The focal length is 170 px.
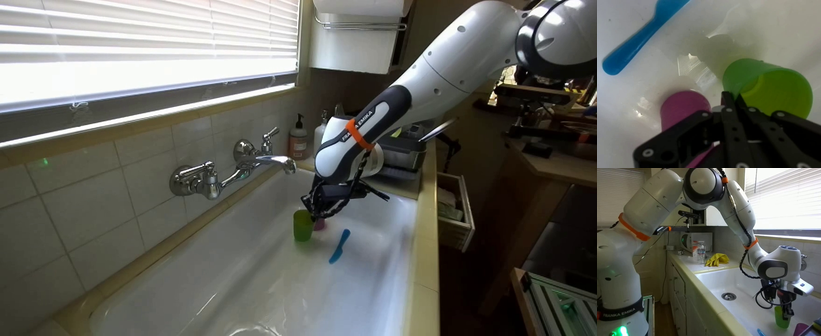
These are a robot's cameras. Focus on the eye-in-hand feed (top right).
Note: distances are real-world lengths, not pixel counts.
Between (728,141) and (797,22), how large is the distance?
210mm

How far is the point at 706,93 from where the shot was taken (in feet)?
0.834

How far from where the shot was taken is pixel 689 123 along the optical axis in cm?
10.8

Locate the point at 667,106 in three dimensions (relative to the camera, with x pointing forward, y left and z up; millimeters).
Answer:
(234, 58, -31)

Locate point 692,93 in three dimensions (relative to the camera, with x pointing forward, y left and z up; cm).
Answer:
(24.3, 2.4, -1.3)

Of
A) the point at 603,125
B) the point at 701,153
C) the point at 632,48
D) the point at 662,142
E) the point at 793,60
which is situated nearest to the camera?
the point at 662,142

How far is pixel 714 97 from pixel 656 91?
85 mm

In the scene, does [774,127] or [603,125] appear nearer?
[774,127]

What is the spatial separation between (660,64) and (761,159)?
0.175m

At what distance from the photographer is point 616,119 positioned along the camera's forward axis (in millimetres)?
233

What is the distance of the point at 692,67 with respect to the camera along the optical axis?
23.3 cm

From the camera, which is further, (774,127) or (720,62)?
(720,62)

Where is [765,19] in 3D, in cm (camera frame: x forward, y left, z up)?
(22.3, -7.1, 8.2)

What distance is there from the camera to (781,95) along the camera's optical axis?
18.9 cm

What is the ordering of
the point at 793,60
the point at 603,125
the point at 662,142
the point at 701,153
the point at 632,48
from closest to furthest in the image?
the point at 662,142, the point at 701,153, the point at 632,48, the point at 603,125, the point at 793,60

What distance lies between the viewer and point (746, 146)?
83mm

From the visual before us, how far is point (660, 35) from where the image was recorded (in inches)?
8.12

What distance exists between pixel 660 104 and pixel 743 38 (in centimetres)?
14.9

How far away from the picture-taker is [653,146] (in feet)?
0.286

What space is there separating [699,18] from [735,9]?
0.046 meters

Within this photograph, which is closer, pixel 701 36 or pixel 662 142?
pixel 662 142

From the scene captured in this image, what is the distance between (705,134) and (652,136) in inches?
6.60

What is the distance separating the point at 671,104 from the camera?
0.229 meters
